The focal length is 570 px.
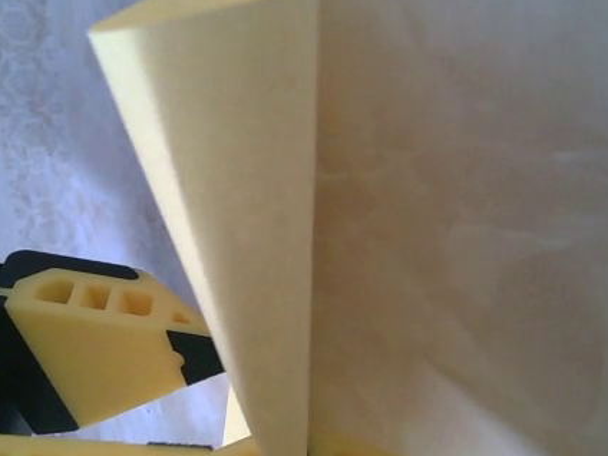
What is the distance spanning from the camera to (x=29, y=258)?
173 millimetres

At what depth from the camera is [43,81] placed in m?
0.31

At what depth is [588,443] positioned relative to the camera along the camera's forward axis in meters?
0.09

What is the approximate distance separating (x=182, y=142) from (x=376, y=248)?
0.231ft

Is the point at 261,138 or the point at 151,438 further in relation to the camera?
the point at 151,438

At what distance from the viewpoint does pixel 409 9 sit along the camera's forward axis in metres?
0.10

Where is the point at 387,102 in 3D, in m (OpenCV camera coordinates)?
(0.016, -0.023, 0.105)

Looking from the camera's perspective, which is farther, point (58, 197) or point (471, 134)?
point (58, 197)

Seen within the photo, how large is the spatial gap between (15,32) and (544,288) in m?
0.35

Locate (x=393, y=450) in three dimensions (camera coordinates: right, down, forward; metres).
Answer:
(0.020, 0.049, 0.122)

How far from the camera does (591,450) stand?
84 mm

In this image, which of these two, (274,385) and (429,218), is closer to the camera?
(274,385)

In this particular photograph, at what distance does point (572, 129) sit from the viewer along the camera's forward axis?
7.8 centimetres

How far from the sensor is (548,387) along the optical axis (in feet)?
0.29

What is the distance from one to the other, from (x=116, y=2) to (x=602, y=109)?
178mm

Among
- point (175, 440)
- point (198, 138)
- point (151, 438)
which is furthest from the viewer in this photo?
point (151, 438)

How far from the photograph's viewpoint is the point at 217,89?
49 mm

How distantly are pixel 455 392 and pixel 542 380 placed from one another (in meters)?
0.02

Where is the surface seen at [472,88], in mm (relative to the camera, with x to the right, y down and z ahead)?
(27, -22, 90)

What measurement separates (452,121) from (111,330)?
11.4 cm

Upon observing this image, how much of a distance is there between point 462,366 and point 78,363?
11.8cm

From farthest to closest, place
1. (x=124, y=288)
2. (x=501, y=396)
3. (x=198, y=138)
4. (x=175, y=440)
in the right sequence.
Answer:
(x=175, y=440), (x=124, y=288), (x=501, y=396), (x=198, y=138)

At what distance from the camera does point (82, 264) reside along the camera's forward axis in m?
0.17
